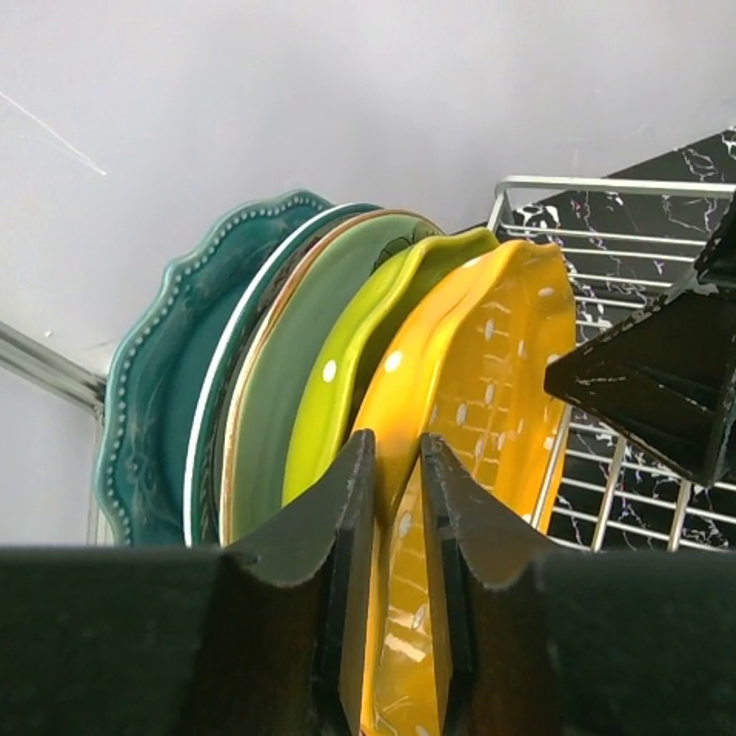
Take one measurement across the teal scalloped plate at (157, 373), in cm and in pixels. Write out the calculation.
True size ≈ 13.3 cm
Opposite edges: (114, 528), (256, 202)
Size in the image = √((256 − 114)² + (528 − 202)²) = 356 px
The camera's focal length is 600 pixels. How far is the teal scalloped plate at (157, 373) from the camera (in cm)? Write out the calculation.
Depth = focal length × true size ÷ size in the image = 600 × 13.3 ÷ 356 = 22.4 cm
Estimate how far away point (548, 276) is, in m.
0.25
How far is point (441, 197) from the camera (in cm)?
62.0
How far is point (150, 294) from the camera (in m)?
0.65
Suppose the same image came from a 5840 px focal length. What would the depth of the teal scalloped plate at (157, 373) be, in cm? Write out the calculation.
Depth = focal length × true size ÷ size in the image = 5840 × 13.3 ÷ 356 = 218.2 cm
